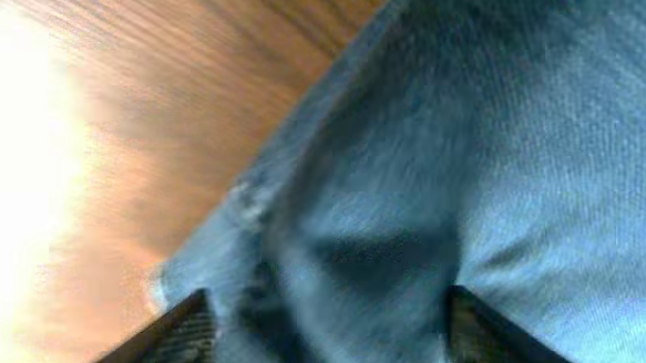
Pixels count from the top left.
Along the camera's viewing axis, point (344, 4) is 0.09 m out.
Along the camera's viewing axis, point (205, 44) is 0.10 m out.
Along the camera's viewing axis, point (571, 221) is 0.11 m out.
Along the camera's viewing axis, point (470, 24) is 0.08 m out.
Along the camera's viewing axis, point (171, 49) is 0.10 m out.
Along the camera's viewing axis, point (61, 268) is 0.15 m out.
